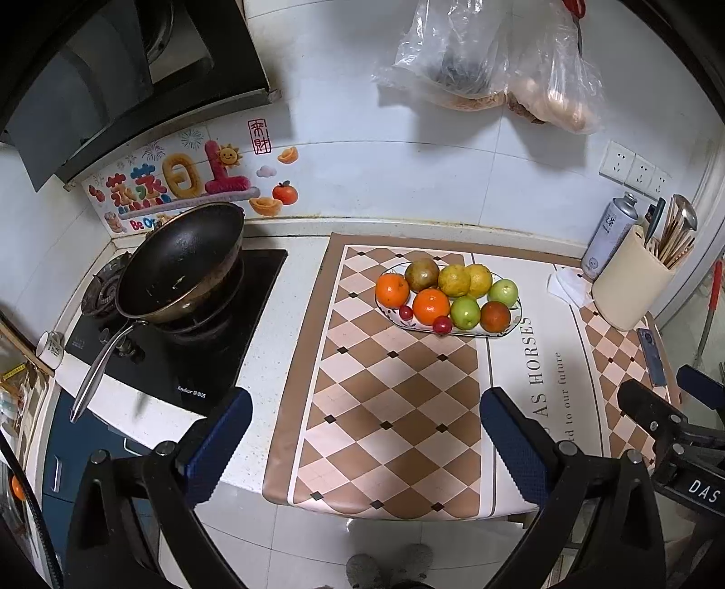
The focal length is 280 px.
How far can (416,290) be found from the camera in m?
0.49

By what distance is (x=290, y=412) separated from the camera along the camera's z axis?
1.309 feet

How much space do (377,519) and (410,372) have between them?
0.24 metres

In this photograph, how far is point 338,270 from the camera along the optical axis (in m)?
0.58

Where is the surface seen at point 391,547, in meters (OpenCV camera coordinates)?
(0.104, 0.933, 0.783)

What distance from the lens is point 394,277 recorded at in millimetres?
474

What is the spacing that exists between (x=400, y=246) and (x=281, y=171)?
317 millimetres

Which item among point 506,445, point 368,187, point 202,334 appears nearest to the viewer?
point 506,445

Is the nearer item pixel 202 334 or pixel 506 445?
pixel 506 445

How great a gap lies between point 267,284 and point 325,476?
395 millimetres

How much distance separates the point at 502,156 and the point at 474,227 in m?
0.18

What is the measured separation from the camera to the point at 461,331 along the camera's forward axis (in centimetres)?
45.7

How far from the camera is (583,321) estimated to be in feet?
1.53

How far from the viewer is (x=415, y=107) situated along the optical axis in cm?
39.9

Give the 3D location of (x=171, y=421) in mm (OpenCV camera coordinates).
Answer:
(-346, 204, 381)

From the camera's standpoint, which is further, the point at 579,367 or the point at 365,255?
the point at 365,255

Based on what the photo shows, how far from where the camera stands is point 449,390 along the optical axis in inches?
16.15

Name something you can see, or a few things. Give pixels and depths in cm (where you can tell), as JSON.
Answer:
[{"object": "black wok", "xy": [181, 263], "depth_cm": 53.0}, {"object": "cream utensil holder", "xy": [630, 290]}, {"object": "brownish fruit", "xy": [422, 274], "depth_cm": 47.8}, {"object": "oval white plate", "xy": [509, 329], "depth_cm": 44.0}]
